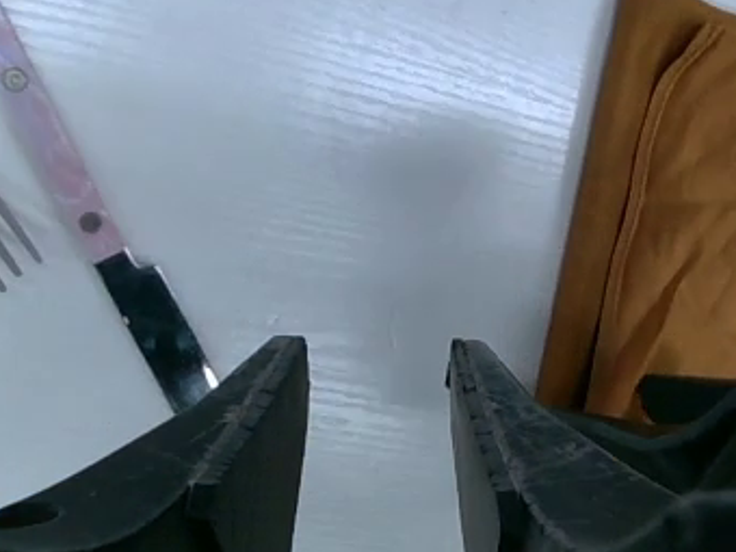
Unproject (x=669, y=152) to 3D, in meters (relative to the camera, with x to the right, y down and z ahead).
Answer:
(0.120, -0.049, 0.329)

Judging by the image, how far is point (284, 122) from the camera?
281 mm

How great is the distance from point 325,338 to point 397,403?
39 mm

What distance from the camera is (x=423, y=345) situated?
31.5 cm

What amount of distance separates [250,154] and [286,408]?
169 mm

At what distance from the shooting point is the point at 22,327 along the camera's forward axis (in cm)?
26.8

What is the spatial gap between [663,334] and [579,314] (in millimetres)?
45

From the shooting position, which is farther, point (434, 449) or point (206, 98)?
point (434, 449)

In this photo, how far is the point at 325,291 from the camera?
0.979 ft

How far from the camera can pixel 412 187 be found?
0.300m

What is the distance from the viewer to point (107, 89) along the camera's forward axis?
0.857ft

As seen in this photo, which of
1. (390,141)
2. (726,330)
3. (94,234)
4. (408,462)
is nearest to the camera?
(94,234)

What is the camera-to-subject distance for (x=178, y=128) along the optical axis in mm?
270

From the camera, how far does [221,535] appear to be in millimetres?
83

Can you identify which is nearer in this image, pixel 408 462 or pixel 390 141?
pixel 390 141

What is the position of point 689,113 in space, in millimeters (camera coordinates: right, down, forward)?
(127, -64, 328)

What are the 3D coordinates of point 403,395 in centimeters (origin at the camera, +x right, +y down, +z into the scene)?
(1.4, 4.4, 31.7)

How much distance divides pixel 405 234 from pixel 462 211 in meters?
0.023

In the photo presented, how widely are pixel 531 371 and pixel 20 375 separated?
0.184 m

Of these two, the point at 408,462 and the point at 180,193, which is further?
the point at 408,462

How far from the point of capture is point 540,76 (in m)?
0.307

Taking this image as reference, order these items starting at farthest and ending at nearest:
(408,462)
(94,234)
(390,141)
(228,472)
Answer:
1. (408,462)
2. (390,141)
3. (94,234)
4. (228,472)

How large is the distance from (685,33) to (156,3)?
19.6cm
